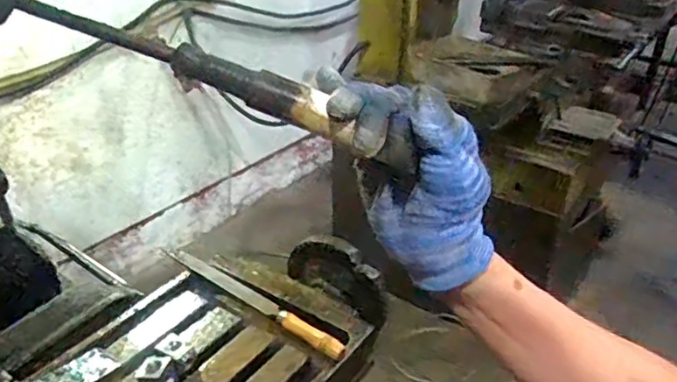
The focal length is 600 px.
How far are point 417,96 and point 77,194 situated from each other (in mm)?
1631

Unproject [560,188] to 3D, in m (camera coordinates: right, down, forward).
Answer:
(0.543, -0.005, 1.470)

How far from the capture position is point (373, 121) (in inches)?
12.97

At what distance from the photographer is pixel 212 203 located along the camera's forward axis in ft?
7.506

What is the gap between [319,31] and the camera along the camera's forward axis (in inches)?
98.95

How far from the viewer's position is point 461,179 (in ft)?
1.031

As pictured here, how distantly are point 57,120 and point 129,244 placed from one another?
20.02 inches

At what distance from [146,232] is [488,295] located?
6.055 ft

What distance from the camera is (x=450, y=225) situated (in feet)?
1.095

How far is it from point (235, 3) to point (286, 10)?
24.7 cm

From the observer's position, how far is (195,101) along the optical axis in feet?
6.777

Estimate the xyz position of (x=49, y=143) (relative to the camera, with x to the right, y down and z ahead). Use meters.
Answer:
(-0.813, -0.134, 1.689)

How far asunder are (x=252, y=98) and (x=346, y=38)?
2.364 meters

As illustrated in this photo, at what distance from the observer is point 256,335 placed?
64.3 centimetres

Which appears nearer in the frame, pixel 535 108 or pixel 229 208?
pixel 535 108

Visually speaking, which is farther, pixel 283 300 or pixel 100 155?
pixel 100 155

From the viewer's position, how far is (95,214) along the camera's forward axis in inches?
70.20

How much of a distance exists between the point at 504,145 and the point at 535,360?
1.121m

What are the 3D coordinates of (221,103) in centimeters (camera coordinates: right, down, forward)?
(-40.3, -30.1, 207.4)

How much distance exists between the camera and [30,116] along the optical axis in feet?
5.243

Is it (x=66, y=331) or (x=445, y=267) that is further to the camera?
(x=66, y=331)

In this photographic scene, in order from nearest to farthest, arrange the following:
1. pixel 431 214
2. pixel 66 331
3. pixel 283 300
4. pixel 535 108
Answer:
pixel 431 214
pixel 66 331
pixel 283 300
pixel 535 108

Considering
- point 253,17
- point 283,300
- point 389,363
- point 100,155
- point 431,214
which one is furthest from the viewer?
point 253,17
